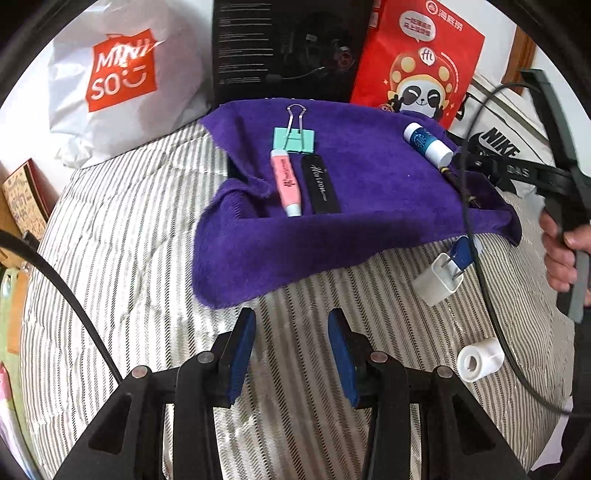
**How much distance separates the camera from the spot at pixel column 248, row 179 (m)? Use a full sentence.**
In this image, the depth of the spot at pixel column 248, row 179 is roughly 0.155 m.

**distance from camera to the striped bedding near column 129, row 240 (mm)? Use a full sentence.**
The camera sees the striped bedding near column 129, row 240 at a depth of 153 mm.

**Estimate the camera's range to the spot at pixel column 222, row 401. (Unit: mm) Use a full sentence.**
The spot at pixel column 222, row 401 lies at roughly 63 mm from the camera.

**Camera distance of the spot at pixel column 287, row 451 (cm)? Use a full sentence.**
The camera is separated from the spot at pixel column 287, row 451 by 9.2 cm.

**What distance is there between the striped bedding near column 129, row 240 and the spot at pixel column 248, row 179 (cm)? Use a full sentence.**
From the striped bedding near column 129, row 240 to the spot at pixel column 248, row 179 it is 11.1 cm.

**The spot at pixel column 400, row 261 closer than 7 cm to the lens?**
No

